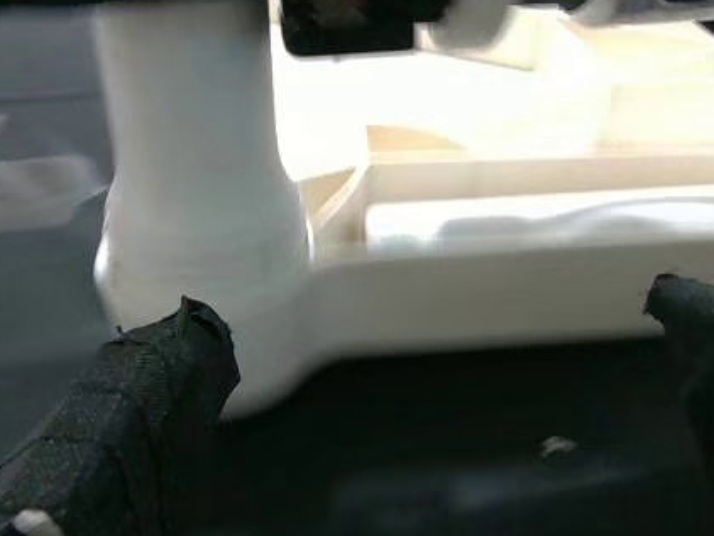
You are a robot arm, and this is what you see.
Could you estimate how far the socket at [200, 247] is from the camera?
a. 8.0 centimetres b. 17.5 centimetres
b.
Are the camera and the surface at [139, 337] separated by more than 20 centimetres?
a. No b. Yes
a.
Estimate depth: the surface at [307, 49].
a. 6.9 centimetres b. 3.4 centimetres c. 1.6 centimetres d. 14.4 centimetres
d.
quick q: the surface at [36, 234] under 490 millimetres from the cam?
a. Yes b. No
a.
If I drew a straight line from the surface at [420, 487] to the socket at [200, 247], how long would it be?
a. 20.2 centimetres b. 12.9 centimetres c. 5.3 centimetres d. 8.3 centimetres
d.
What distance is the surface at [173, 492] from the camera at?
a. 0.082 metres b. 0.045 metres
a.
